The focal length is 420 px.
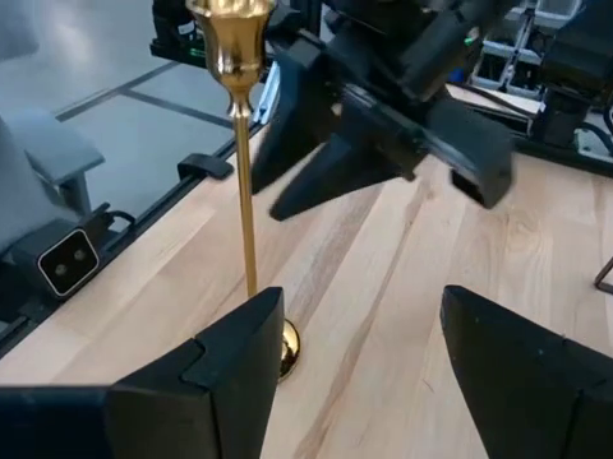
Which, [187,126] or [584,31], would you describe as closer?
[584,31]

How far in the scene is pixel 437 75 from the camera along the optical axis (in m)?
0.196

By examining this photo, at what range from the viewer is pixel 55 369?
0.305m

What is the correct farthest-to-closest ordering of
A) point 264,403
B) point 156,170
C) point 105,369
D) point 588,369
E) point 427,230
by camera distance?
point 156,170
point 427,230
point 105,369
point 264,403
point 588,369

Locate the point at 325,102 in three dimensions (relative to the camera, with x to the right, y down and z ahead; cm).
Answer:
(1.1, -7.2, 23.5)

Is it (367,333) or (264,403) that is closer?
(264,403)

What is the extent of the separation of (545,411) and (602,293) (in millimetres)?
406

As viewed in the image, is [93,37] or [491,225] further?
[93,37]

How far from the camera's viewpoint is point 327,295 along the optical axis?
0.369 metres

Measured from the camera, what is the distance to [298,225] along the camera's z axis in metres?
0.437

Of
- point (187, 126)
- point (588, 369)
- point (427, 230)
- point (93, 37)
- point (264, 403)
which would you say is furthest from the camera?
point (93, 37)

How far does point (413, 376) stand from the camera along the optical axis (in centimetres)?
31.3

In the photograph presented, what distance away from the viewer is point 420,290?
0.377 m

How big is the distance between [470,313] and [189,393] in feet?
0.198

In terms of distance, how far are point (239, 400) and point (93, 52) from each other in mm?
3618

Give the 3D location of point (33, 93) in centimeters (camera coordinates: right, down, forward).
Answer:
(-166.0, -82.9, 253.3)

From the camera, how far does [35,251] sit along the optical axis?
0.316 meters

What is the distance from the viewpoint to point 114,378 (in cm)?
30.2

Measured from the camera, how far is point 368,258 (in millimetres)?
405

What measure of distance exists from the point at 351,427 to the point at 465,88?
0.621 metres

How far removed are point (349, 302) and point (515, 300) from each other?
0.509ft

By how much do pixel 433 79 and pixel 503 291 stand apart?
0.258 m

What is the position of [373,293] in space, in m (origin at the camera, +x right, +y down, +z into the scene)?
(0.061, 0.059, 0.372)
